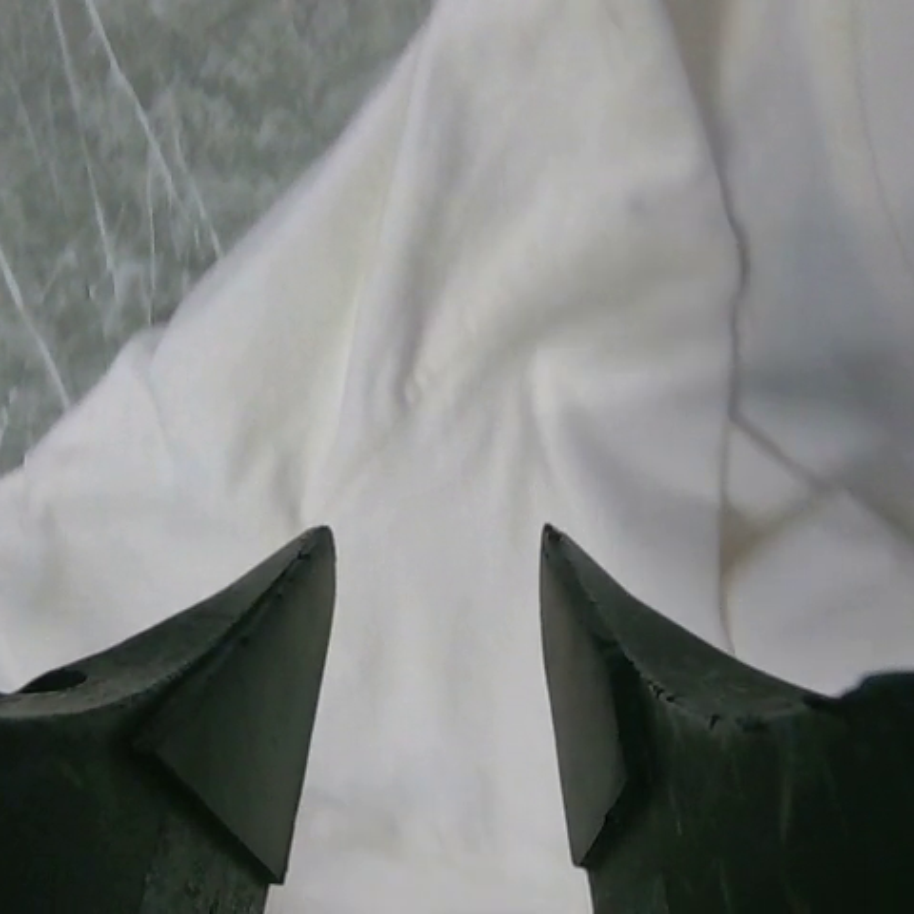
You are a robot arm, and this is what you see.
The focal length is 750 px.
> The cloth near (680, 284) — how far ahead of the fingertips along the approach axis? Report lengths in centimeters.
6.0
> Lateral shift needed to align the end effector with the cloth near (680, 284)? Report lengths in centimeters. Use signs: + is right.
5.6
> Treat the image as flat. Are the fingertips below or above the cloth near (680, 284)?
below
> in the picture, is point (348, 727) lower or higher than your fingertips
lower
